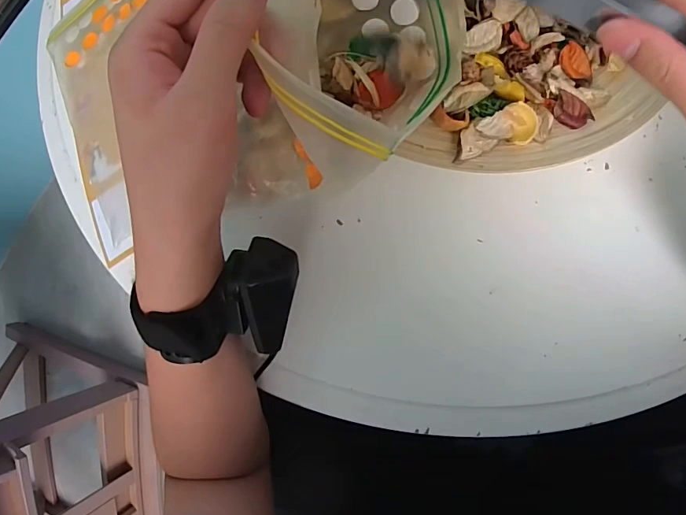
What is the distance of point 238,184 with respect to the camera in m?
0.277

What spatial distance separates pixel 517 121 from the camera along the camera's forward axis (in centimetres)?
25.0

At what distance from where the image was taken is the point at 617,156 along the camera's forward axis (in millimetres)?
281

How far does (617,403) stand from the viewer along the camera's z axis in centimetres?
28.7

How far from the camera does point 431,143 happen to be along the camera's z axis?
0.866 feet

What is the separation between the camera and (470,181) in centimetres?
29.7

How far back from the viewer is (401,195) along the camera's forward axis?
12.11 inches

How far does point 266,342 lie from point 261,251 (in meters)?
0.058

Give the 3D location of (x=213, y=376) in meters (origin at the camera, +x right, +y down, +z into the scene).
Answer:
(-0.083, 0.071, 0.287)

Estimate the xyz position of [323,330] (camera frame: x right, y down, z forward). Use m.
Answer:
(-0.014, 0.047, 0.316)

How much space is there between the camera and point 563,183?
0.289 m

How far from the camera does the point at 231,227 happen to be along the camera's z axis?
320 millimetres

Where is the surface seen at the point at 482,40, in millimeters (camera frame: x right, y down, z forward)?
(74, -128, 254)

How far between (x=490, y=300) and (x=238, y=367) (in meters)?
0.167
